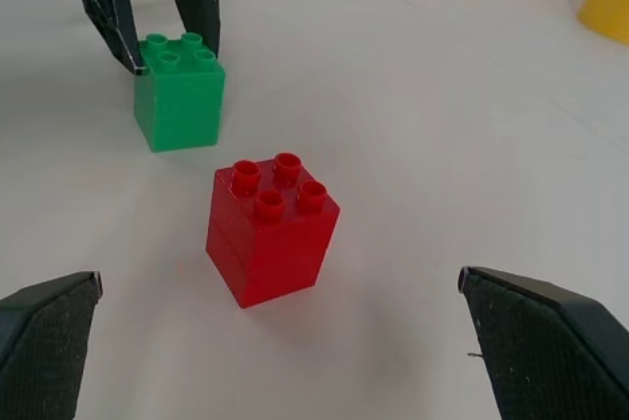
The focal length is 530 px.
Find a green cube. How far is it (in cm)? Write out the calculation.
Pixel: (179, 93)
Opposite edges: (179, 40), (179, 148)
Size in the image = 148 - 40 = 108 px
True size ~ 4.6 cm
Depth = focal length * true size / size in the image = 530 * 4.6 / 108 = 22.6 cm
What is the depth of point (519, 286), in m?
0.085
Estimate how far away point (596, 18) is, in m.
0.461
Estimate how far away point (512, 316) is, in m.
0.085
